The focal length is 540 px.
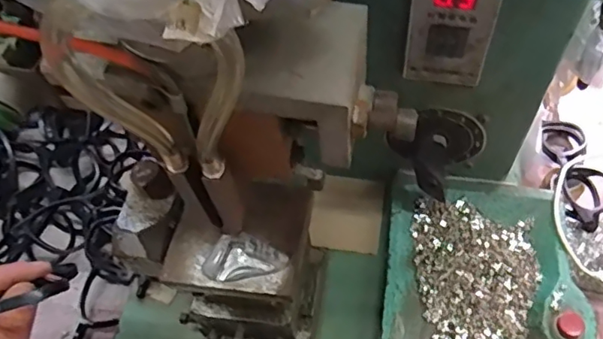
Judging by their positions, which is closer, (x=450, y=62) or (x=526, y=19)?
(x=526, y=19)

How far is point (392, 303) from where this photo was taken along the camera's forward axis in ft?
1.336

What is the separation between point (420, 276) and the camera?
0.426 m

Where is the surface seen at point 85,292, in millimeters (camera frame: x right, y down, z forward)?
(-186, 109, 506)

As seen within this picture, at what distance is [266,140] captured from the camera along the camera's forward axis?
22.8 cm

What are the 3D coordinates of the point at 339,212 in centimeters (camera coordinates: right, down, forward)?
(3.5, 3.8, 47.5)

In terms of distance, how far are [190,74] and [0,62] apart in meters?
0.089

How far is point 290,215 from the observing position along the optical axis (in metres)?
0.327

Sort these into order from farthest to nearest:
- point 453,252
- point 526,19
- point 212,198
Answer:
point 453,252 > point 526,19 > point 212,198

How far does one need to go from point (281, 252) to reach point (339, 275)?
153 millimetres

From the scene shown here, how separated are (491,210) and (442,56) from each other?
0.171m

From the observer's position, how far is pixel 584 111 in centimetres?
56.5

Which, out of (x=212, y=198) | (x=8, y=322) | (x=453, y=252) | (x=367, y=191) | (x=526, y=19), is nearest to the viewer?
(x=212, y=198)

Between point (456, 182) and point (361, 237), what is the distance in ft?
0.317

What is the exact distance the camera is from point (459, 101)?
38.1 cm

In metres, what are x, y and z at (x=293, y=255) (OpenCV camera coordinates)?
(-0.004, 0.050, 0.319)

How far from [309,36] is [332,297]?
0.938 ft

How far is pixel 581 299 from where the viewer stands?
39.6 centimetres

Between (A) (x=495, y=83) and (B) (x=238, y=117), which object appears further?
(A) (x=495, y=83)

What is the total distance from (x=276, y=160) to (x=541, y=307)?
0.924 ft

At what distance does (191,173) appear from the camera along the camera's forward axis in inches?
9.53

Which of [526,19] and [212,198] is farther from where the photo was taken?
[526,19]

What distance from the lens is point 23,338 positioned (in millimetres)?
346
